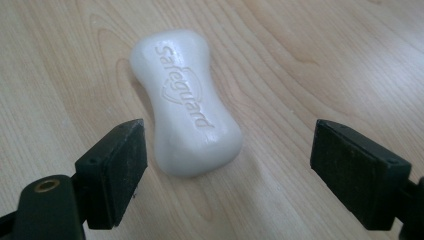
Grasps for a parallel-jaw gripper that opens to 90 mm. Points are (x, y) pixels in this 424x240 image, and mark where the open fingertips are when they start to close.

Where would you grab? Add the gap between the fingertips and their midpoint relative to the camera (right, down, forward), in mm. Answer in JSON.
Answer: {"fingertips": [[136, 119], [230, 93]], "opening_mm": 63, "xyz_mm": [-17, -9, 142]}

